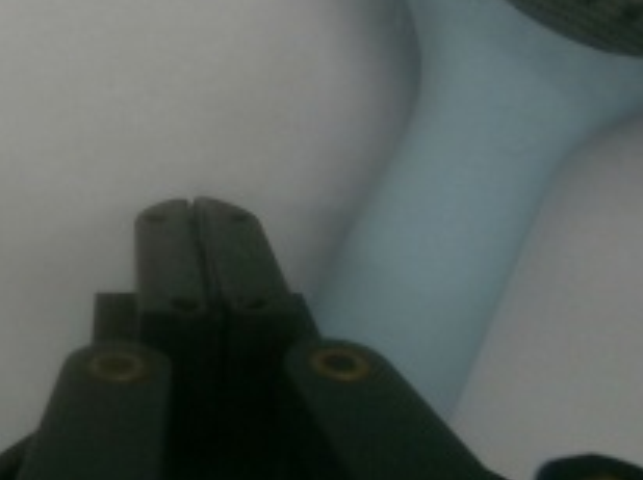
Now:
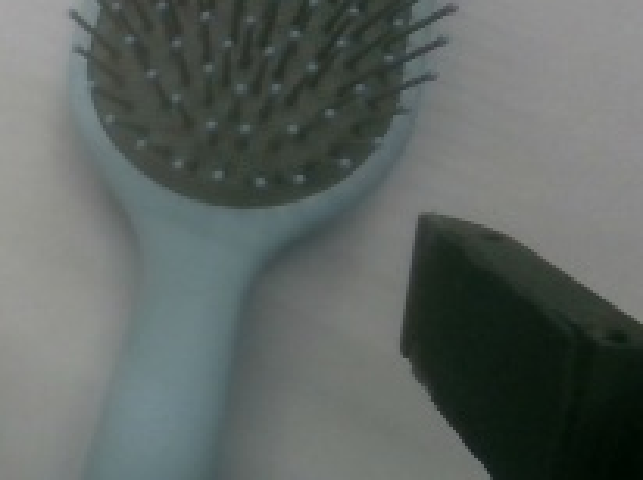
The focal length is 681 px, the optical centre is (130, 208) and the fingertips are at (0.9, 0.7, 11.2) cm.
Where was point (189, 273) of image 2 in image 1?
[508, 127]
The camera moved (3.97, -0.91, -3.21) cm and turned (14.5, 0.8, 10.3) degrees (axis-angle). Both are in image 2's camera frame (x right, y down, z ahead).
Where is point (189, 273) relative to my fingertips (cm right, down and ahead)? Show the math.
In image 1: (508, 127)
Lens distortion: small
Corrected for the turn = (508, 127) rotated by (-14.5, -0.8, -10.3) degrees = (487, 235)
Shift in x = 487 - 189 = 298 px
Pixels from centre = 487 - 130 = 357 px
Depth = (focal length · move right - pixels from centre · move ahead) / shift = (681 · 3.97 - 357 · (-3.21)) / 298 = (2703.57 - (-1145.97)) / 298 = 3849.54 / 298 = 12.9 cm
Right of the camera = (x - centre x) · depth / focal length = (189 - 130) · 12.9 / 681 = 1.1 cm
Down from the camera = (y - centre y) · depth / focal length = (273 - 208) · 12.9 / 681 = 1.2 cm
Offset = (right, down, depth) - fingertips = (1.1, 1.2, 12.9) - (0.9, 0.7, 11.2) = (0.2, 0.5, 1.7) cm
Would the fingertips close on that exact spot? maybe
